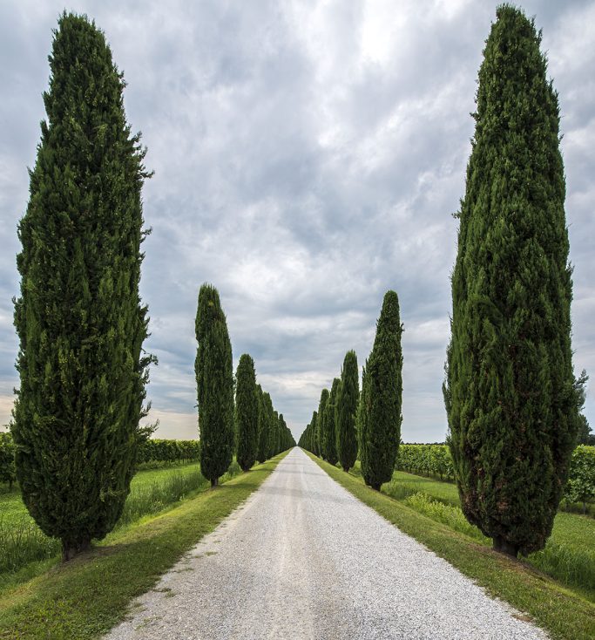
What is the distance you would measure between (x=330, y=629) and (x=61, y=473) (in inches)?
165

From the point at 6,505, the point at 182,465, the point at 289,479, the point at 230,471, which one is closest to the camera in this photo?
the point at 6,505

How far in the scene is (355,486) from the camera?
15.0m

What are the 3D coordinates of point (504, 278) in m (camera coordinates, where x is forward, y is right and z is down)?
(6.59, 3.50, -0.70)

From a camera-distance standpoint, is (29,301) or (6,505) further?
(6,505)

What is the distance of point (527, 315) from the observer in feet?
20.6

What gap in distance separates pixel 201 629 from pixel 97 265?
4.89m

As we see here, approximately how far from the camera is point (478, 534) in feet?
27.7

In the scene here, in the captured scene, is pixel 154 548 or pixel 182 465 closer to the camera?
pixel 154 548

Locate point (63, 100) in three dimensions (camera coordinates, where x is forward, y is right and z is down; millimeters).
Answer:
(6281, -3774, -3529)

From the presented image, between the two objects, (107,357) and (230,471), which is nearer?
(107,357)

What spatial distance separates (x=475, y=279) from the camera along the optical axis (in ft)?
22.6

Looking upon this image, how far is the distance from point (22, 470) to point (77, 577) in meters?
1.97

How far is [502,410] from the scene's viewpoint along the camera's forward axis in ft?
20.6

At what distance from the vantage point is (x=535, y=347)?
6.21 metres

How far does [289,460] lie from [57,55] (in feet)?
114

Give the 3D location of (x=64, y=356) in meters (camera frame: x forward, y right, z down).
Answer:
(5.52, -3.31, 0.51)

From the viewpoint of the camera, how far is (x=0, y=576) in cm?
554

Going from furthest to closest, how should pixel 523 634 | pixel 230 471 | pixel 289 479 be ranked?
1. pixel 230 471
2. pixel 289 479
3. pixel 523 634

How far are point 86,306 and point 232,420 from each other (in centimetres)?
1197

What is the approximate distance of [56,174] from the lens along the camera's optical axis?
19.4 ft

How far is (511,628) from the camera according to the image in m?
3.46

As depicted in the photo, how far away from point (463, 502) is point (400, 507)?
4.64 meters
